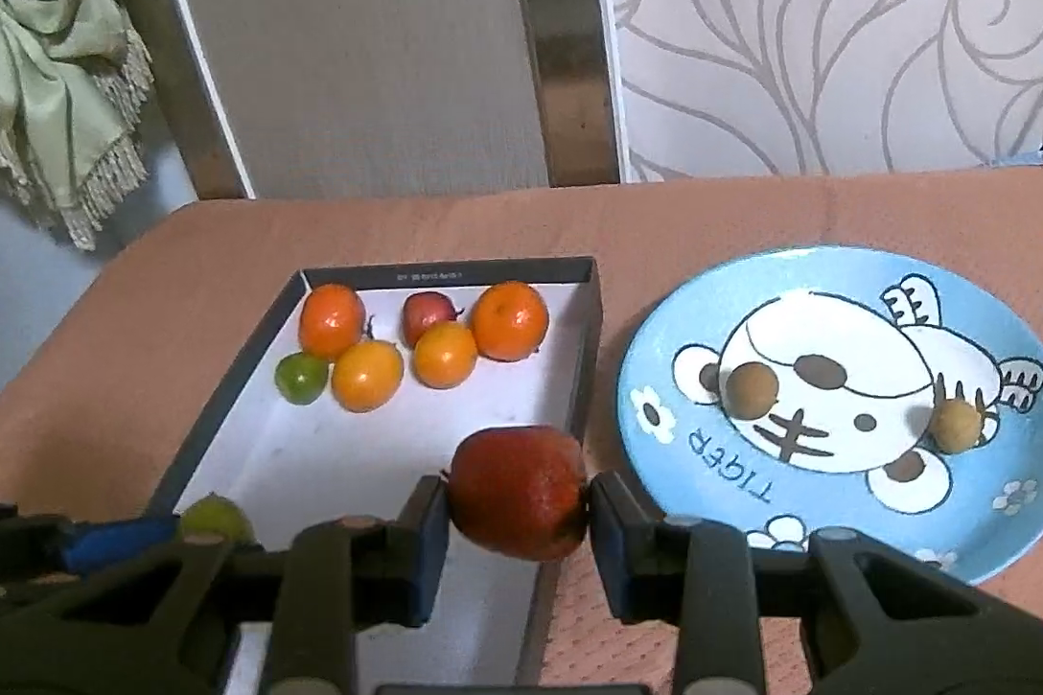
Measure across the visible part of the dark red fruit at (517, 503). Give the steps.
True size ≈ 2.6 cm
Opposite edges: (517, 427), (517, 558)
Size in pixels = 558 - 427 = 131 px
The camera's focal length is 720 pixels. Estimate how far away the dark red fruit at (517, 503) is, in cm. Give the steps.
Distance = focal length × true size / size in pixels = 720 × 2.6 / 131 = 14.3 cm
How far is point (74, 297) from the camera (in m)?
0.68
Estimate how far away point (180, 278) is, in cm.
50.9
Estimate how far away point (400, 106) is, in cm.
55.0
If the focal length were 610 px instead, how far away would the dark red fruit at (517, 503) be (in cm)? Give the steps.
Distance = focal length × true size / size in pixels = 610 × 2.6 / 131 = 12.1 cm
